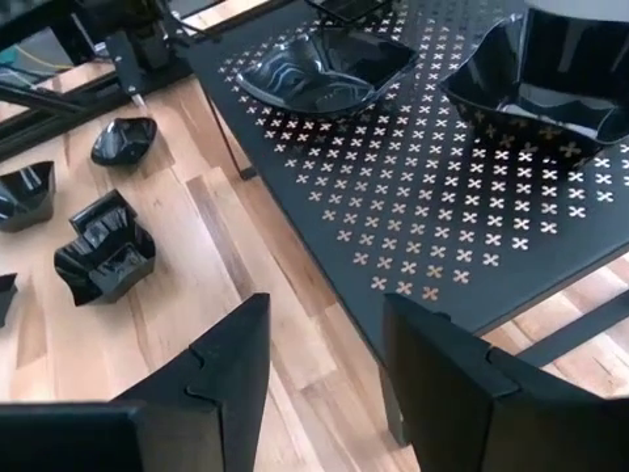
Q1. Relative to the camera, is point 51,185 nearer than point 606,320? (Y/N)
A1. N.

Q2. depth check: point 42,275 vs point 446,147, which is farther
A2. Point 42,275.

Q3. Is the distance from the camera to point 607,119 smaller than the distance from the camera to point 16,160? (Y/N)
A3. Y.

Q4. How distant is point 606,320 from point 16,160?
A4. 70.0 cm.

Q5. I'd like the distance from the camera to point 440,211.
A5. 21.3 cm.

